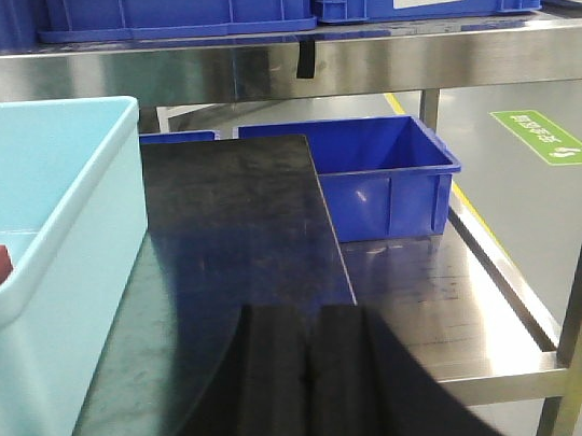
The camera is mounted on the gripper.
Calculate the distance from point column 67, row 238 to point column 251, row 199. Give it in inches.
9
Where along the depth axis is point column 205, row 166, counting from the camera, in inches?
21
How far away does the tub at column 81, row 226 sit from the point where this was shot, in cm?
27
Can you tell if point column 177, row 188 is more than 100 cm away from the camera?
no
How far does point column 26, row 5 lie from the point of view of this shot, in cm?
62
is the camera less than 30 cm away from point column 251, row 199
no
